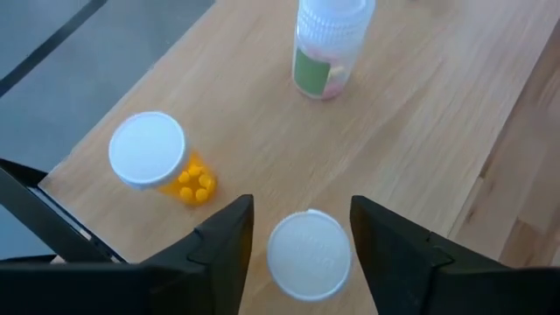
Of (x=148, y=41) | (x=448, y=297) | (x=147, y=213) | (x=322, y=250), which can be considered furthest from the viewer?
(x=148, y=41)

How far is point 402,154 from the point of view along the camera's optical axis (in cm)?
15.8

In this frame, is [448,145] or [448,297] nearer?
[448,297]

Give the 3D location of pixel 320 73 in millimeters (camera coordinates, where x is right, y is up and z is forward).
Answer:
(20, 45, 148)

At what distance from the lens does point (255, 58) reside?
17.6 centimetres

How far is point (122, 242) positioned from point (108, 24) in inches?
63.56

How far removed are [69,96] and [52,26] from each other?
0.430 metres

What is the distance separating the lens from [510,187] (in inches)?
11.80

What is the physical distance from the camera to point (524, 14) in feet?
0.607

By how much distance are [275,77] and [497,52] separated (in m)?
0.142

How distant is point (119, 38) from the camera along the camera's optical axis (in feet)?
4.419

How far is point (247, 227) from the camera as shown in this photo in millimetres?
87

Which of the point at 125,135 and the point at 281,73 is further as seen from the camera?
the point at 281,73

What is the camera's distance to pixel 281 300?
0.451 feet

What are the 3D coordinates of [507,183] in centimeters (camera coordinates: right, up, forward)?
(24.3, -2.5, 30.1)

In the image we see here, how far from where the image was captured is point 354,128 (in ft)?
0.534

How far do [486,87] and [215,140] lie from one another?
0.540 ft

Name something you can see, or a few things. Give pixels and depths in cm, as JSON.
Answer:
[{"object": "orange bottle", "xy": [157, 160], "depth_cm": 9.3}, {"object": "upright white-capped bottle", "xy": [308, 254], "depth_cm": 8.1}]
